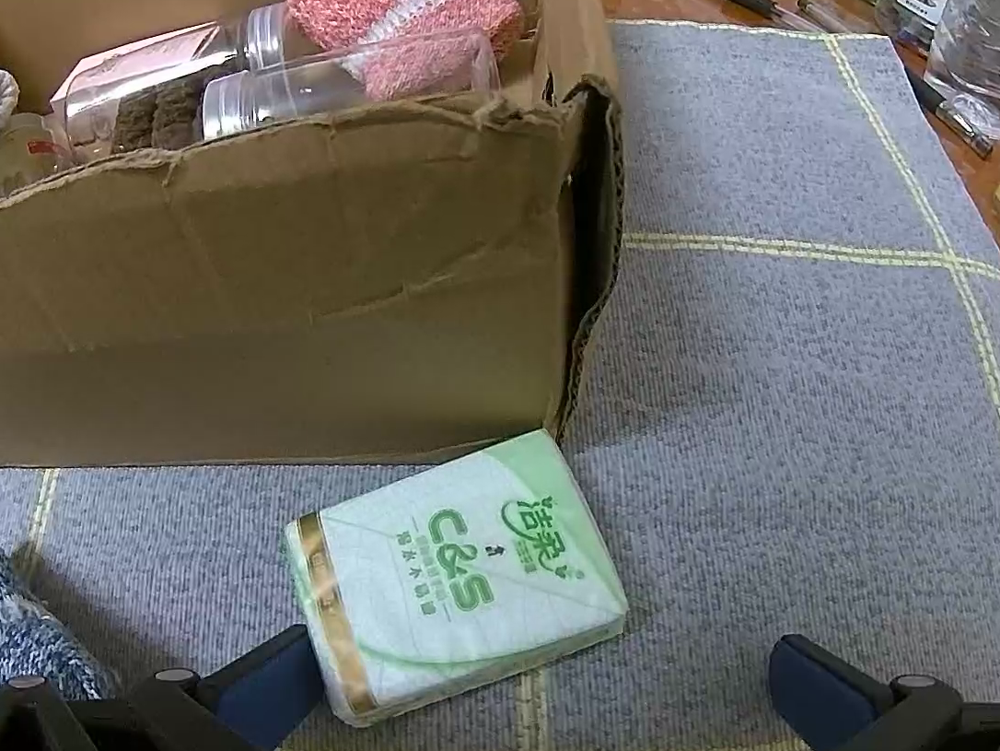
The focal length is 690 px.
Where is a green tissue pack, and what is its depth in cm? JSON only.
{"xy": [472, 571], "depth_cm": 13.7}
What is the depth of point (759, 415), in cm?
17.9
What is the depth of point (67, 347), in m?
0.105
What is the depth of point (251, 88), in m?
0.168
